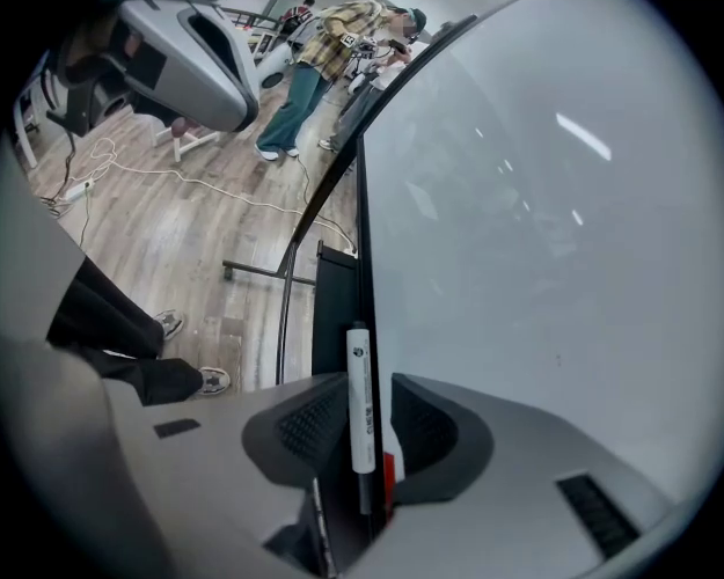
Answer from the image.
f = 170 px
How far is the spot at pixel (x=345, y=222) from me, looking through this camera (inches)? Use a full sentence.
From where the picture was taken, the spot at pixel (x=345, y=222) is about 52.9 inches away.

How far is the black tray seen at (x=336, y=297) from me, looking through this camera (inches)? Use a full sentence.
From where the picture was taken, the black tray seen at (x=336, y=297) is about 6.0 inches away.

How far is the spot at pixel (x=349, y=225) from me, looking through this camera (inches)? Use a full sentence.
From where the picture was taken, the spot at pixel (x=349, y=225) is about 53.4 inches away.

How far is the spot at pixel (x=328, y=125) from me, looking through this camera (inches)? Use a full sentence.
From where the picture was taken, the spot at pixel (x=328, y=125) is about 66.5 inches away.

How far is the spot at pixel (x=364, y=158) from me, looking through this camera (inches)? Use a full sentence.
From where the picture was taken, the spot at pixel (x=364, y=158) is about 9.6 inches away.

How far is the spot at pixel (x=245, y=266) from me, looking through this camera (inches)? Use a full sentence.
From where the picture was taken, the spot at pixel (x=245, y=266) is about 28.9 inches away.

